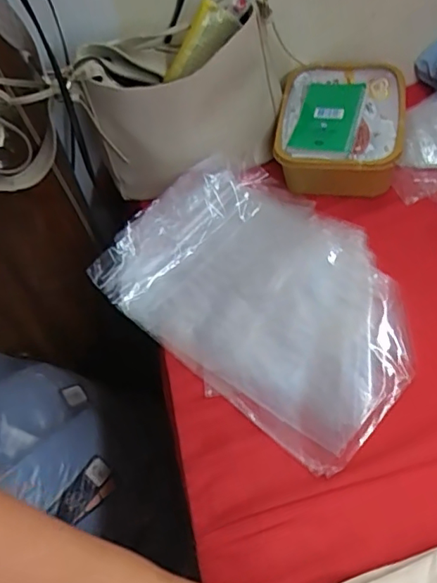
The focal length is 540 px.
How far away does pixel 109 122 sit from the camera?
2.095 feet

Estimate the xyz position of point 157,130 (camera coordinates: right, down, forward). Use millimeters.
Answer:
(-69, -190, 654)

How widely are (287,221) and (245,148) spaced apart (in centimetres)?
12.5

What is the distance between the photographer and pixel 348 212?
2.321 feet

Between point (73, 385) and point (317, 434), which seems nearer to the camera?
point (317, 434)

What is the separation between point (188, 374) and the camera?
0.60 metres

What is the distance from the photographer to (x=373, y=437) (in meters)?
0.52

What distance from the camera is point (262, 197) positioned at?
0.74 metres

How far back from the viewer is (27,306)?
3.140ft

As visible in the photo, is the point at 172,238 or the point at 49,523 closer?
the point at 49,523

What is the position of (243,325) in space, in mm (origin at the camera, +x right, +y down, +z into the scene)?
(30, 39, 621)

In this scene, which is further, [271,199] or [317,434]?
[271,199]

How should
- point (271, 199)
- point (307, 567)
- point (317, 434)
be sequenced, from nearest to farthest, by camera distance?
point (307, 567), point (317, 434), point (271, 199)

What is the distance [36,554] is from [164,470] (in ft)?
1.87

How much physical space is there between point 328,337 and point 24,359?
633mm

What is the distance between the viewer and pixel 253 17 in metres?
0.64

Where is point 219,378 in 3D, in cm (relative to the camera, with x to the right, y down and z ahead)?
(0.2, 9.5, 59.1)

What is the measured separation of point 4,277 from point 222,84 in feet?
1.58

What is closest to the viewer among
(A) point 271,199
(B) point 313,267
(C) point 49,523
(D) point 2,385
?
(C) point 49,523

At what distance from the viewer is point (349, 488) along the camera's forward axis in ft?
1.65

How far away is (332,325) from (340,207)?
19.4 cm

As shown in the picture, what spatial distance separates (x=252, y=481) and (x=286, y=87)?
1.793ft

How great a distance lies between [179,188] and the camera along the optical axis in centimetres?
69.9
